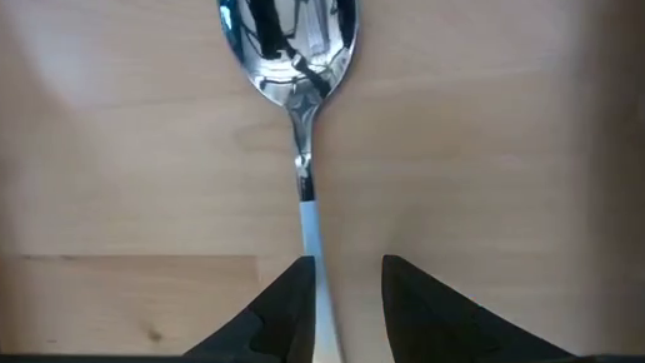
Operator: The spot at pixel (554, 319): less than 6 cm from camera?
Robot: No
Operator: Quick one: depth of the spot at pixel (59, 40)? Measure in centimeters. Reply in plain English.
Robot: The camera sees the spot at pixel (59, 40) at a depth of 13.2 cm.
Operator: How much distance separates the camera from the spot at pixel (563, 299)? Measure in centimeters. Reply in plain English.
Robot: The estimated depth of the spot at pixel (563, 299) from the camera is 11.3 cm.
Operator: Taking 5 cm as the threshold, is the spot at pixel (635, 14) beyond it from the camera?
Robot: Yes
